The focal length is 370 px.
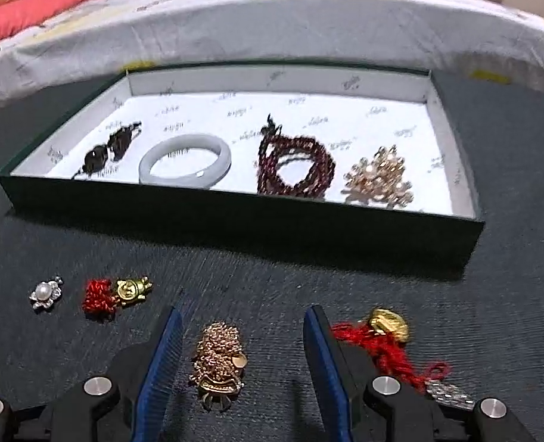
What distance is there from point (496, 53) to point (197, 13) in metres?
0.47

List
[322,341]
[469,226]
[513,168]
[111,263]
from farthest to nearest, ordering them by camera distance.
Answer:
[513,168] > [111,263] > [469,226] > [322,341]

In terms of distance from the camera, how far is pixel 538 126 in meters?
0.31

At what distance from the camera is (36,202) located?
232 millimetres

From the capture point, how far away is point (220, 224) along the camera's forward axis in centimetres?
19.7

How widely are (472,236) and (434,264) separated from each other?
2.7cm

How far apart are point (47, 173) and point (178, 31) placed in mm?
368

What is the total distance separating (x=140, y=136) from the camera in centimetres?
30.9

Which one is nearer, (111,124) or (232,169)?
(232,169)

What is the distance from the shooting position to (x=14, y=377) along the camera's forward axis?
5.54 inches

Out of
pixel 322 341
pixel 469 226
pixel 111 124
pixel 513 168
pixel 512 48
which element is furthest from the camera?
pixel 512 48

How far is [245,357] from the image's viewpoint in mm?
145

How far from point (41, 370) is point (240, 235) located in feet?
0.42

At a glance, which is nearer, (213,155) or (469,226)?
(469,226)

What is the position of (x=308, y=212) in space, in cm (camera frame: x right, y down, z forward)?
(1.8, -0.4, 17.5)

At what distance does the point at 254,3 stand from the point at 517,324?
53.2 centimetres

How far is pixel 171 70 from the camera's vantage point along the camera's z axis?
36.2 centimetres

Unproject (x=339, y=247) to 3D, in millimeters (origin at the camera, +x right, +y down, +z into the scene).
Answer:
(35, 14, 188)

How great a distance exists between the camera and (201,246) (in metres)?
0.20

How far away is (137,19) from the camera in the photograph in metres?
0.53

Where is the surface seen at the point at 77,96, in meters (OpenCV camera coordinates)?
(-0.283, -0.185, 0.465)

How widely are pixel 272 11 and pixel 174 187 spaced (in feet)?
1.41
